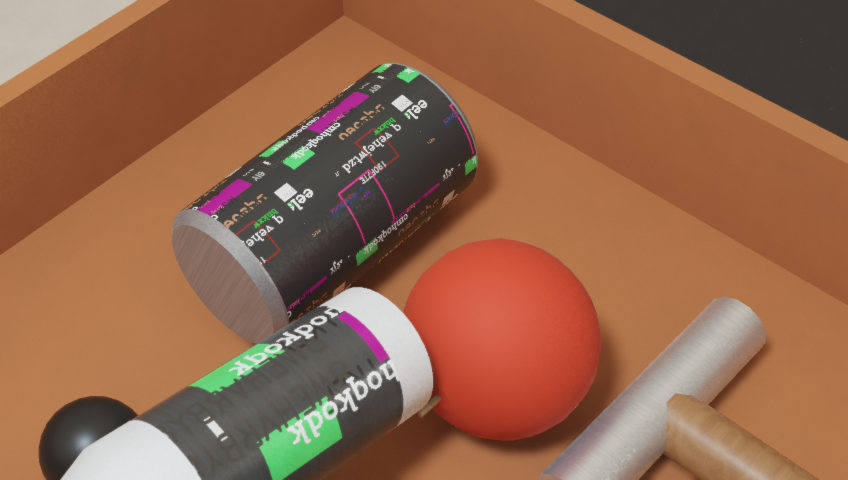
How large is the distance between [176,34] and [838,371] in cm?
31.9

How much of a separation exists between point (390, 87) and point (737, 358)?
0.582ft

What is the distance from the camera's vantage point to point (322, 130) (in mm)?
530

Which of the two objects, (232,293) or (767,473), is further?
(232,293)

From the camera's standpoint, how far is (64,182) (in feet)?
1.914

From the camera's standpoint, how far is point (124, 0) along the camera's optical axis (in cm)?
168.2

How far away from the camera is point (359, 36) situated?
0.669m

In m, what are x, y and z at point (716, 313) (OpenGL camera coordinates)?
(0.115, -0.029, -0.516)

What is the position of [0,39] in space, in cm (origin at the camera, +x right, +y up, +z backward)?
(-52.6, 24.9, -163.5)

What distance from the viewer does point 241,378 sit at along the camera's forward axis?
424mm

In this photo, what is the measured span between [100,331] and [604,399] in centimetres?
20.9

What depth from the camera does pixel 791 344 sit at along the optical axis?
1.762 ft

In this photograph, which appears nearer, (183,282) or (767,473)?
(767,473)

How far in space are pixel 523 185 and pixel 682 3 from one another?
312mm

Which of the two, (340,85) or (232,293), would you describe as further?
(340,85)

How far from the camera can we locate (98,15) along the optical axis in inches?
65.47

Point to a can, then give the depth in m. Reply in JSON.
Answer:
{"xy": [325, 201], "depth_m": 0.511}

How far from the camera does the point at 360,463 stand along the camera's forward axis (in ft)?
1.650
